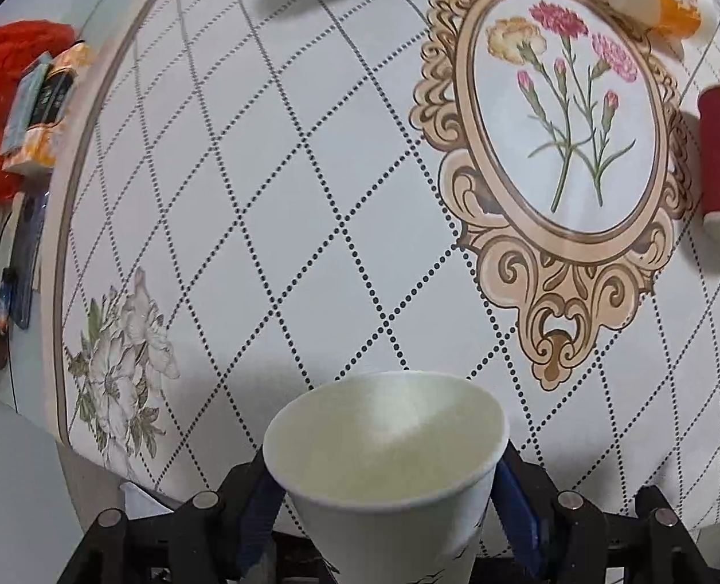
camera to the surface at (309, 525) distance pls
No need to be exact. Answer: I'd estimate 8cm.
What is the distance between the camera and the surface at (568, 356)? No need to be exact. Answer: That's 19cm.
Find which of the surface at (480, 452) and the surface at (562, 363) lies farther from the camera. Answer: I think the surface at (562, 363).
Estimate the distance between the camera and the surface at (476, 480). No need to be exact. Answer: Maybe 7cm.
The surface at (568, 356) to the surface at (476, 480), how far? No need to be exact. Answer: My estimate is 16cm.
